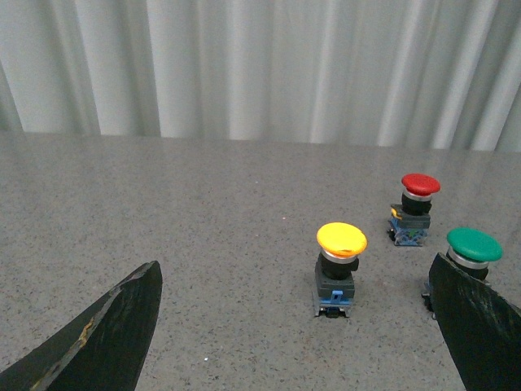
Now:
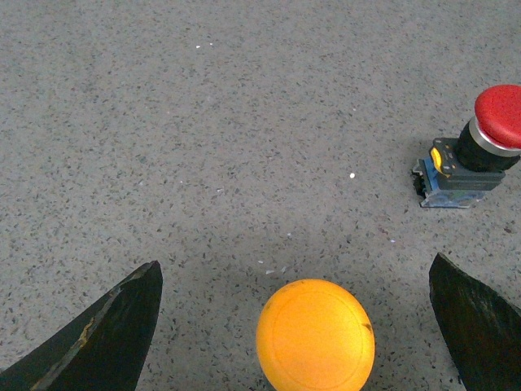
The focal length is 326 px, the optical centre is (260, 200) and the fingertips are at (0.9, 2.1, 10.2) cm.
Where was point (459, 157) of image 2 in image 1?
[404, 210]
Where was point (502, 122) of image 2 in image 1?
[416, 185]
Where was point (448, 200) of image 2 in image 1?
[409, 239]
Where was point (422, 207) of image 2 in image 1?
[396, 245]
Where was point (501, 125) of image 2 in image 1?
[415, 186]
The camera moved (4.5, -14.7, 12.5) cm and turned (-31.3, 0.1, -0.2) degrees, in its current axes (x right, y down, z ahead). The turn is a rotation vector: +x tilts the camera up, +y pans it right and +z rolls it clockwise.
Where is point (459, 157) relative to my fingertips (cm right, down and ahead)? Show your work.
In image 1: (404, 210)
Lens distortion: small
Without the rotation = (404, 210) rotated by (31.3, -0.1, 0.2) degrees = (425, 16)
Parallax in y = 16 - 157 = -141 px
Pixels from centre = 16 - 200 = -184 px
Depth = (focal length · move down - pixels from centre · move ahead) / parallax = (326 · (-14.7) - (-184) · 12.5) / (-141) = (-4792.2 - (-2300)) / (-141) = -2492.2 / (-141) = 17.7 cm
Right of the camera = (x - centre x) · depth / focal length = (459 - 260) · 17.7 / 326 = 10.8 cm
Down from the camera = (y - centre y) · depth / focal length = (157 - 200) · 17.7 / 326 = -2.3 cm
Offset = (right, down, depth) - fingertips = (10.8, -2.3, 17.7) - (0.9, 2.1, 10.2) = (9.9, -4.4, 7.5) cm
If I closed now, would that point be between the fingertips? no
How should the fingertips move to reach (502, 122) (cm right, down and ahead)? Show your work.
In image 1: (416, 185)
Lens distortion: small
Without the rotation = (416, 185) rotated by (31.3, -0.1, 0.2) degrees = (447, -18)
Parallax in y = -18 - 122 = -140 px
Pixels from centre = -18 - 200 = -218 px
Depth = (focal length · move down - pixels from centre · move ahead) / parallax = (326 · (-14.7) - (-218) · 12.5) / (-140) = (-4792.2 - (-2725)) / (-140) = -2067.2 / (-140) = 14.8 cm
Right of the camera ≈ 11.2 cm
Down from the camera ≈ -3.6 cm
Offset = (right, down, depth) - fingertips = (11.2, -3.6, 14.8) - (0.9, 2.1, 10.2) = (10.3, -5.7, 4.6) cm
If I closed now, would that point be between the fingertips? no
